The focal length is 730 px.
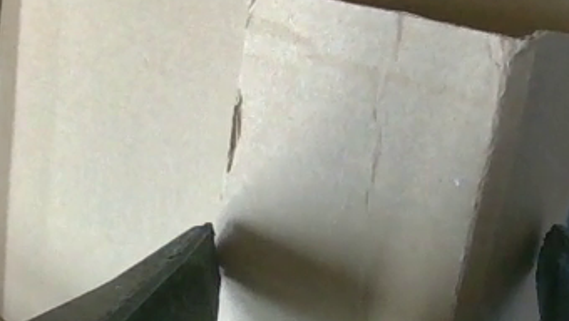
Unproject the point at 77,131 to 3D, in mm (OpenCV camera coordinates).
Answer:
(-79, -12, 296)

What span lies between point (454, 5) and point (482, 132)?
0.121 ft

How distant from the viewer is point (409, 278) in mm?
126

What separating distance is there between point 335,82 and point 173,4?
13.6cm

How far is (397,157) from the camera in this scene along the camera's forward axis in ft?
0.41

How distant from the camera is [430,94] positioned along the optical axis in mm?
121

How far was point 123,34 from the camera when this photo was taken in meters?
0.27

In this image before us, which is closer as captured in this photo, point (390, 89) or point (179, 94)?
point (390, 89)

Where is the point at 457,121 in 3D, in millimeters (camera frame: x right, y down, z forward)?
(29, -7, 118)

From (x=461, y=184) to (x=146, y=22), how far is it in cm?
17.4

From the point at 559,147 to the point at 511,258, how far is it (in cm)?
2.6

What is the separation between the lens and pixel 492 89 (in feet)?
0.37

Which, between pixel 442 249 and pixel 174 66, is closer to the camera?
pixel 442 249

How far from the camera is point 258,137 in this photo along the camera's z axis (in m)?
0.15

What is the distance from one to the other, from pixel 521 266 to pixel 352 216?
0.132ft

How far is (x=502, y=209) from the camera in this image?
5.00 inches

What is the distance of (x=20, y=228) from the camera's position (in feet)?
1.08

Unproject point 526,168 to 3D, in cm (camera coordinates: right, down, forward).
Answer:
(4.5, 0.1, 13.0)

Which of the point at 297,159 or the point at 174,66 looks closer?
the point at 297,159

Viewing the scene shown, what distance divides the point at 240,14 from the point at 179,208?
71 mm

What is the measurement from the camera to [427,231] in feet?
0.41
